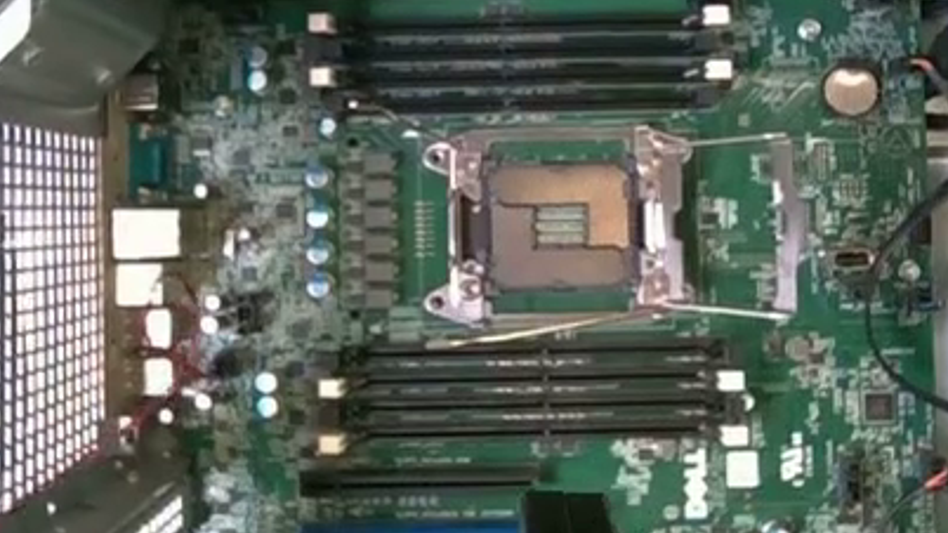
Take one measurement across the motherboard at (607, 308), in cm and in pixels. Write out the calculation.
Physical span ≈ 30.1 cm
Edges: (134, 329), (927, 294)
Span in pixels = √((927 - 134)² + (329 - 294)²) = 794 px
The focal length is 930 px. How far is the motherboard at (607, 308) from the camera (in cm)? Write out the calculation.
Depth = focal length × physical span / span in pixels = 930 × 30.1 / 794 = 35.3 cm
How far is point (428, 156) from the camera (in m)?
0.361
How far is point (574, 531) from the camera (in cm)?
13.2
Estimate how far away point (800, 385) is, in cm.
35.6
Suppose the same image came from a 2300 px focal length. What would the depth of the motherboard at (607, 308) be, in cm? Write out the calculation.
Depth = focal length × physical span / span in pixels = 2300 × 30.1 / 794 = 87.2 cm
